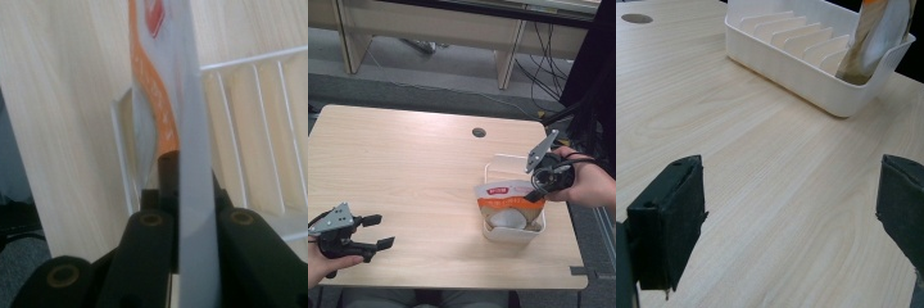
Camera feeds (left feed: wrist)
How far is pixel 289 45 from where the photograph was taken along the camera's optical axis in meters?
0.29

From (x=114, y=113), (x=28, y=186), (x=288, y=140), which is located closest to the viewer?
(x=288, y=140)

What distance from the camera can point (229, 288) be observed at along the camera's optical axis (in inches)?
2.60

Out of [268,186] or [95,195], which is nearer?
[268,186]

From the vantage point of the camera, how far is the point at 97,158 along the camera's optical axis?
28.6cm

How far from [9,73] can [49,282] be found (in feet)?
0.92

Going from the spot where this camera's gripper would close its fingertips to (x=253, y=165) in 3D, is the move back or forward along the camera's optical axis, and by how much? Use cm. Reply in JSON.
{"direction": "forward", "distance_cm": 12.6}

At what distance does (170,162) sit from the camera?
104 millimetres

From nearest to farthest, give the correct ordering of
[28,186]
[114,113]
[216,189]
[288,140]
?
[216,189] < [288,140] < [114,113] < [28,186]

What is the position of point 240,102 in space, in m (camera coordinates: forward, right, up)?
(0.236, 0.074, 0.044)

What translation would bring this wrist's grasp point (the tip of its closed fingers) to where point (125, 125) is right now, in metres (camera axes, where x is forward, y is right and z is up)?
(0.174, -0.039, 0.038)

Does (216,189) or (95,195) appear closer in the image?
(216,189)

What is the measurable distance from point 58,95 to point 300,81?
0.742 ft

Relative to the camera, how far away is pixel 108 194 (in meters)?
0.29

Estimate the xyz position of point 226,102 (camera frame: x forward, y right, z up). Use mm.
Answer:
(240, 62, 45)

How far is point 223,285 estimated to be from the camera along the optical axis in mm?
68

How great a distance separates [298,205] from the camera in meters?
0.22

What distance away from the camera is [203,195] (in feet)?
0.27

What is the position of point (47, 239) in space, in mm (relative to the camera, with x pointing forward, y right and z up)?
(285, -109, -88)

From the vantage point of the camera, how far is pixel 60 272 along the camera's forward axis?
6.0 centimetres

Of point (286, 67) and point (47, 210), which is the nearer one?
point (286, 67)

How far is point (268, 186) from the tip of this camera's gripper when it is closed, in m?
0.15

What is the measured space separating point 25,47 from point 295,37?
27.8 centimetres

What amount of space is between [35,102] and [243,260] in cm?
27.6

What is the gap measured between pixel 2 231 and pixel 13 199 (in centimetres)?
10.6

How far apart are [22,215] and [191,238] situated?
1.410 feet

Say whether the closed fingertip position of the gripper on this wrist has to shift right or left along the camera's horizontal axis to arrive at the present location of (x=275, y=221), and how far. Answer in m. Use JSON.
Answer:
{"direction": "right", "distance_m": 0.083}
